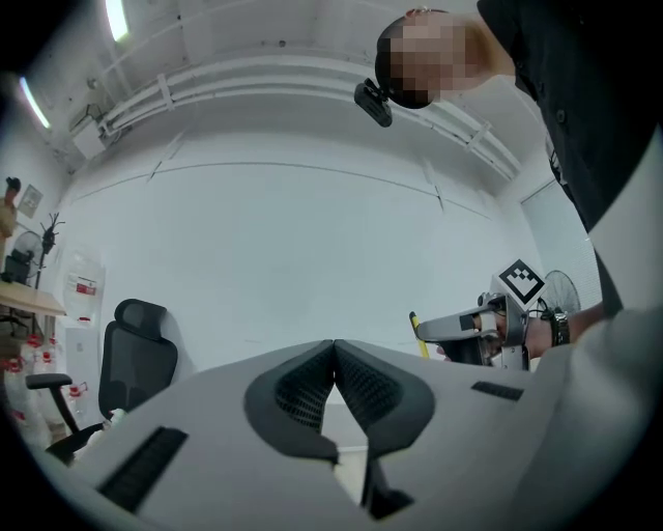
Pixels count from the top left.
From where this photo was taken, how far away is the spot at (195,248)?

About 26.5 in.

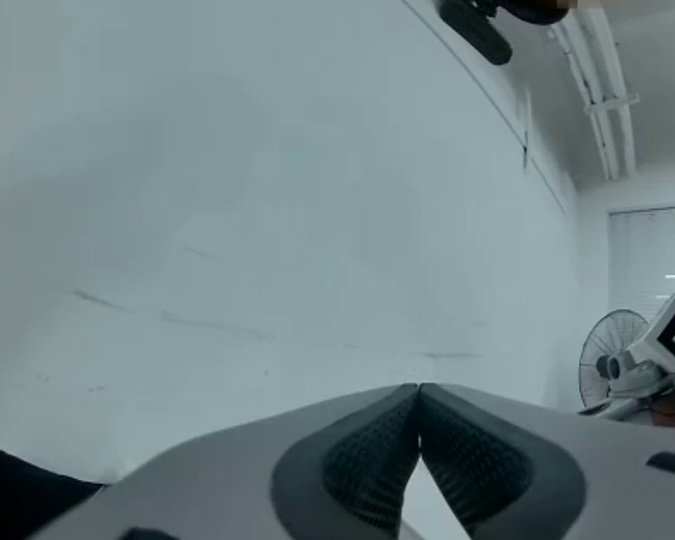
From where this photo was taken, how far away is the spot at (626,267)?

About 54.0 in.

